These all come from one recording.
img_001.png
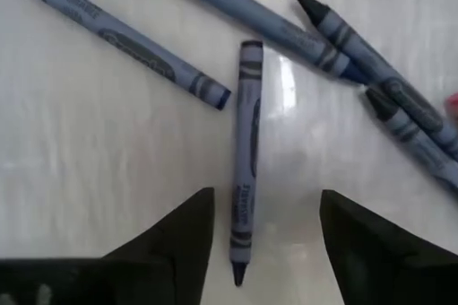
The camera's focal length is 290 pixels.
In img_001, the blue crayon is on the left.
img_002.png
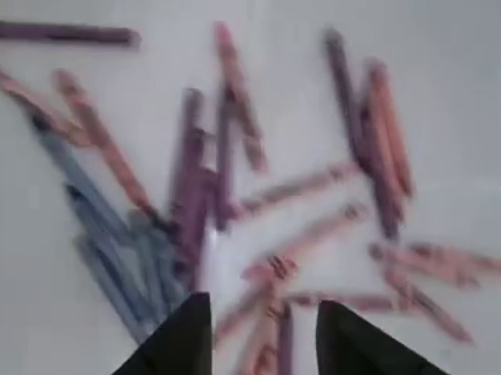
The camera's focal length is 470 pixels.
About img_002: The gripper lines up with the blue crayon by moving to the left.
